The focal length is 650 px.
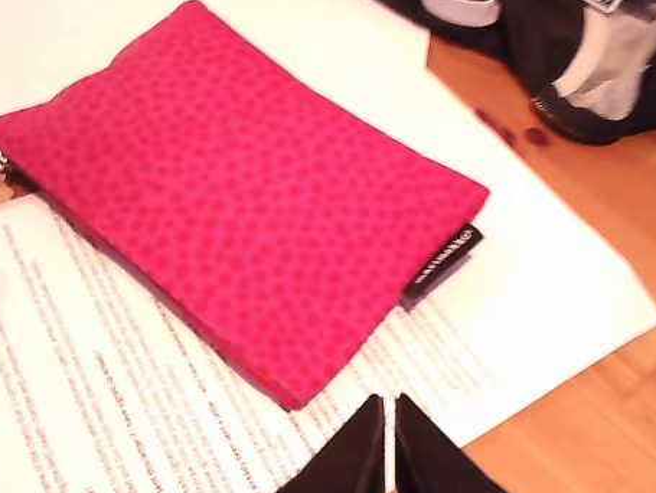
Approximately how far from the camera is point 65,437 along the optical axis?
25.4cm

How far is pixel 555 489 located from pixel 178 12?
28.8cm

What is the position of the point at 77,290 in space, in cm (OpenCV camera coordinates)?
(-10.8, 1.9, 29.3)

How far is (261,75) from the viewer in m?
0.319

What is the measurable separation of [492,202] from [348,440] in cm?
25.3

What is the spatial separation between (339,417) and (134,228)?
118mm

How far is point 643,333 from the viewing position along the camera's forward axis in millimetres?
295

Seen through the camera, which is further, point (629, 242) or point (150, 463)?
point (629, 242)

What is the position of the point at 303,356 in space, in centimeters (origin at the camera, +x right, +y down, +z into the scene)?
(-1.0, 4.5, 26.4)

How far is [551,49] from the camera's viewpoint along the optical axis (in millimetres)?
406

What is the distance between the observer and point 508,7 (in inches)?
15.97

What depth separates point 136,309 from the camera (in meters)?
0.289

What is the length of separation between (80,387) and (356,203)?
5.36 inches

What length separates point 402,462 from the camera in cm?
10.5

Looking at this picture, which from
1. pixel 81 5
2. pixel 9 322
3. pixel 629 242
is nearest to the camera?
pixel 9 322

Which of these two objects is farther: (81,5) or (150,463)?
(81,5)

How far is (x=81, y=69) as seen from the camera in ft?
1.248

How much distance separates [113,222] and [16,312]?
54 millimetres

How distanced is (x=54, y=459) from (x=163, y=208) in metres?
0.108

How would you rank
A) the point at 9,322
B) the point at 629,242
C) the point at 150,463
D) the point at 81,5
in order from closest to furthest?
the point at 150,463 → the point at 9,322 → the point at 629,242 → the point at 81,5

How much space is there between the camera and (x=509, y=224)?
33.0 centimetres

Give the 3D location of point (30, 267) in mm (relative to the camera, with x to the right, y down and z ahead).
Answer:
(-130, 10, 299)

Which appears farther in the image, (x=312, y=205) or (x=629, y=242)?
(x=629, y=242)
